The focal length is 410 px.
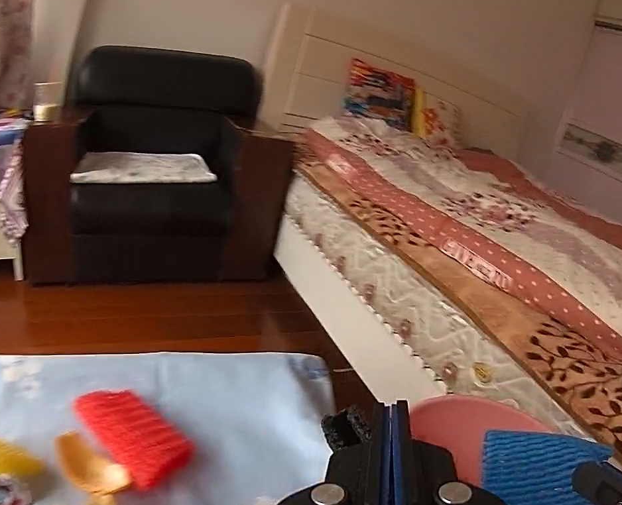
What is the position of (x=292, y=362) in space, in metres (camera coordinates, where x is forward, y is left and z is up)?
(0.408, 0.020, -0.112)

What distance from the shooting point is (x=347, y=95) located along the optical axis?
1933 mm

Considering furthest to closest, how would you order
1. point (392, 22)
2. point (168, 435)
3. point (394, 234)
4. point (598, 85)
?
point (598, 85) → point (392, 22) → point (394, 234) → point (168, 435)

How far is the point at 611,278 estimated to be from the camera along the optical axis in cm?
62.8

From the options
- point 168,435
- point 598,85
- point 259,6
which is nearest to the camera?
point 168,435

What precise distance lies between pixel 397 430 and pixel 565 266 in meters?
0.720

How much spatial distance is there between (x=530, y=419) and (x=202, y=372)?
0.337 metres

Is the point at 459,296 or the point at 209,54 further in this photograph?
the point at 209,54

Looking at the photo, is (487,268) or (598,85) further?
(598,85)

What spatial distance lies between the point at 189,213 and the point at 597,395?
1224 millimetres

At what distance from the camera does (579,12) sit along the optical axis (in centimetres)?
232.8

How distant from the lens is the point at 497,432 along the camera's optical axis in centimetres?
20.6

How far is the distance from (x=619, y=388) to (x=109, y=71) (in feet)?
6.378

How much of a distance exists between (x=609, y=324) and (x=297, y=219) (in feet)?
3.393

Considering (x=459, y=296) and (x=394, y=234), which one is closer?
(x=459, y=296)

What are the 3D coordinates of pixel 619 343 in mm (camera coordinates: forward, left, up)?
(528, -511, -139)

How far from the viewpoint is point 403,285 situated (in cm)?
89.1

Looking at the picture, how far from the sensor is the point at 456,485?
0.234 feet

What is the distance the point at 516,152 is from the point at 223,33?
208.4 cm

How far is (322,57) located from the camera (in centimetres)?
183.7

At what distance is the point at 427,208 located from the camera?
3.095 feet

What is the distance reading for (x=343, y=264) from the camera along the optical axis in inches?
44.12

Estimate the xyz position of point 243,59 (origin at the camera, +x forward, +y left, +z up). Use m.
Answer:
(1.800, 0.358, 0.924)
